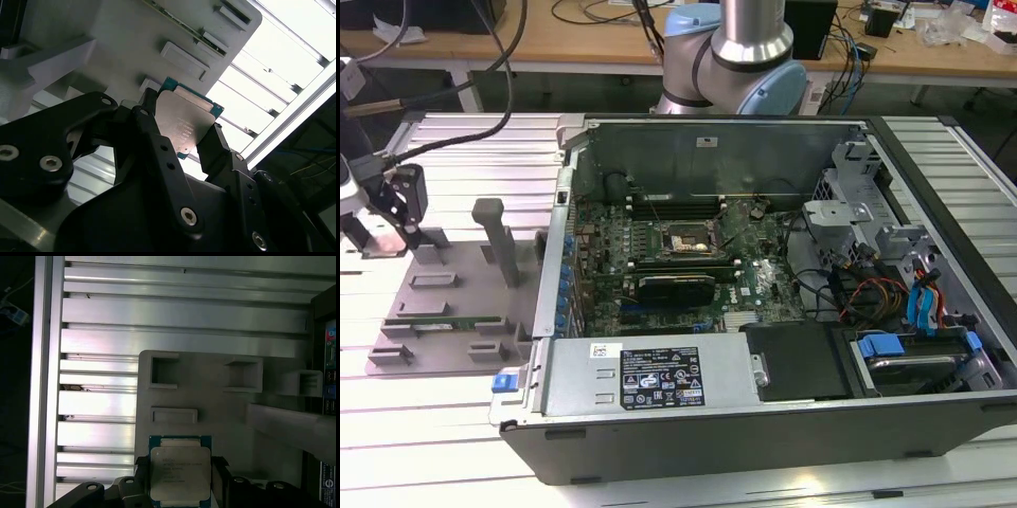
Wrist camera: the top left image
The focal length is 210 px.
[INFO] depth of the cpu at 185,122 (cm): 14.0
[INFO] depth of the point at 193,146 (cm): 15.1
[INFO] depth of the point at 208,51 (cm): 21.2
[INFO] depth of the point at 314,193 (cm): 145.8
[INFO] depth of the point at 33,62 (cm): 13.3
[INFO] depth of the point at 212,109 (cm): 13.8
